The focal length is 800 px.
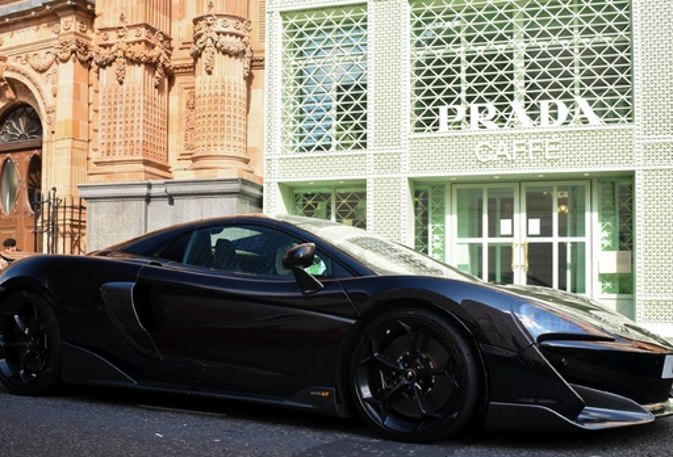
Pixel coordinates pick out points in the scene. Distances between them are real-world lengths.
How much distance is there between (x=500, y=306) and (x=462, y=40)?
32.4 feet

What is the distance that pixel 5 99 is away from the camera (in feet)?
58.2

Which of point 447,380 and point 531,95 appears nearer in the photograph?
point 447,380

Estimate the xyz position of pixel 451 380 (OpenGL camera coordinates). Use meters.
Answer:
(0.58, -0.77, -4.05)

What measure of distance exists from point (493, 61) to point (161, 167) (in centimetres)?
647

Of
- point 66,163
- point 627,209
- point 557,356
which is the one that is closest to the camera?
point 557,356

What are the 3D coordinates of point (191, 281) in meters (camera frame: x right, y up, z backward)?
(-0.88, -0.32, -4.81)

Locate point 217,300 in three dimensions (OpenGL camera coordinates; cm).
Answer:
(-70, -42, -468)

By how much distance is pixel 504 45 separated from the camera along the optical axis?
13.0 m

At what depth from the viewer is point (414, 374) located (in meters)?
4.13

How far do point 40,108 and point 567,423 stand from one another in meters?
15.3

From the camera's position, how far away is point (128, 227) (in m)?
14.6

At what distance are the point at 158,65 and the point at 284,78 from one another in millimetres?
2772

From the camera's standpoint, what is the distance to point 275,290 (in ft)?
15.0

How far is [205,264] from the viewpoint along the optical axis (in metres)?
4.96

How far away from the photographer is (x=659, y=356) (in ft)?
13.6

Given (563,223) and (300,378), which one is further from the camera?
(563,223)

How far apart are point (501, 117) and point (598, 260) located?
8.96 feet

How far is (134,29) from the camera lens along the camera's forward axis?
15.0 m

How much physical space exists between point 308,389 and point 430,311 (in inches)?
31.8

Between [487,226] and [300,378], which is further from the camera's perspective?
[487,226]

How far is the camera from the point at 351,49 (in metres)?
13.8

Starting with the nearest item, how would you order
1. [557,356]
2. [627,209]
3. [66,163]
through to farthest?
1. [557,356]
2. [627,209]
3. [66,163]
